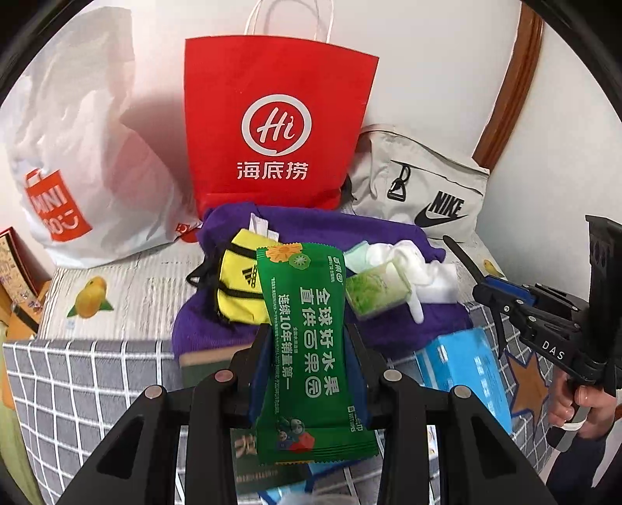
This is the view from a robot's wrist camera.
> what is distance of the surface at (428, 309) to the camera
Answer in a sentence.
The surface at (428, 309) has a depth from the camera of 30.2 centimeters.
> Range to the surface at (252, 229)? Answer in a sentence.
From the viewpoint of this photo, the surface at (252, 229) is 29.2 centimeters away.
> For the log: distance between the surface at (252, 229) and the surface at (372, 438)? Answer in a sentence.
A straight line from the surface at (252, 229) to the surface at (372, 438) would be 26.1 centimeters long.
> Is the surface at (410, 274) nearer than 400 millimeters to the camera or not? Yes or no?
yes
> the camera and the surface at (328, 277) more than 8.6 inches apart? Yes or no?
no
